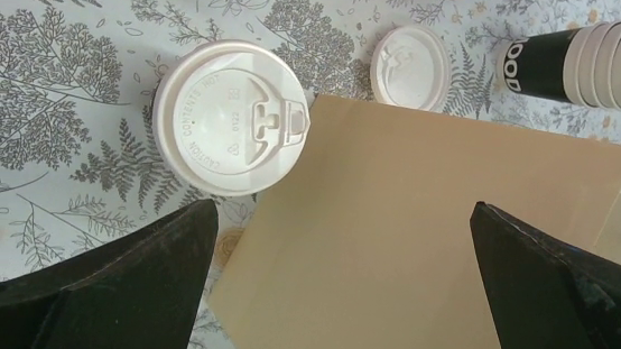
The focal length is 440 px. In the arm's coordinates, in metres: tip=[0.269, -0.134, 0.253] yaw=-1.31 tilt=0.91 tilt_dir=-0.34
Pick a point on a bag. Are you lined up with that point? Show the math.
Bag: at (349, 301)
Going straight down, the gripper lands at: (222, 164)
Offset right in the picture ≈ 0.061 m
Offset up in the picture ≈ -0.085 m
Picture right, in the arm's axes = (cos(yaw), sin(yaw)) = (cos(-1.31), sin(-1.31)) = (0.258, -0.966)
Picture up, in the arm's axes = (-sin(yaw), cos(yaw)) = (0.966, 0.258)
Move = offset right × picture right + offset up × picture up = 0.061 × (0.258, -0.966) + (-0.085) × (0.966, 0.258) = (-0.066, -0.081) m
New position = tip + move = (0.269, -0.134) + (-0.066, -0.081) = (0.203, -0.215) m
Distance to move = √((-0.066)² + (-0.081)²) = 0.104 m
Lined up (within 0.02 m)? 0.104 ≥ 0.02, so no
